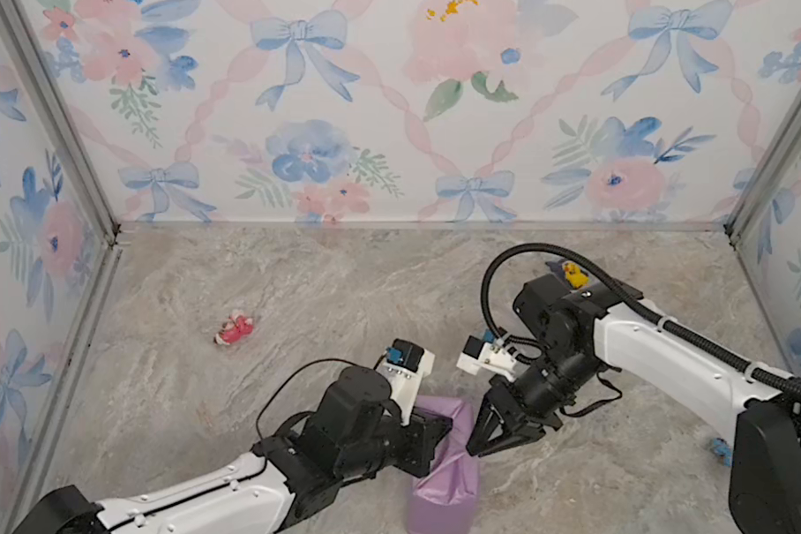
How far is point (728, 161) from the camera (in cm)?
118.5
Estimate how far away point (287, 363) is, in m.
1.06
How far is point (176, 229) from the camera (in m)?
1.25
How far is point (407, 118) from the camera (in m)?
1.12
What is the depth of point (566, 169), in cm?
119.8
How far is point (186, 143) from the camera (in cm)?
114.4
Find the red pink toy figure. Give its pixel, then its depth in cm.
(235, 327), 106.2 cm
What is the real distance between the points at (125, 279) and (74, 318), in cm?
11.4
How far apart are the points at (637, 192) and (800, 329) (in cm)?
36.2
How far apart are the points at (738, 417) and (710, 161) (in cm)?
81.8
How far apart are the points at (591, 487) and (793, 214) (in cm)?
62.5
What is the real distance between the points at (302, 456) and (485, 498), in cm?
36.2
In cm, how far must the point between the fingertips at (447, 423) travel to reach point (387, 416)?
10.9
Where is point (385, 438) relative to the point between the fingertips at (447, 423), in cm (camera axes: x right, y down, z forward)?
-7.8, -0.4, -10.9
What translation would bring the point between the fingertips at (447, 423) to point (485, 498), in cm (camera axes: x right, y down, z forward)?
6.0, 11.9, 7.8
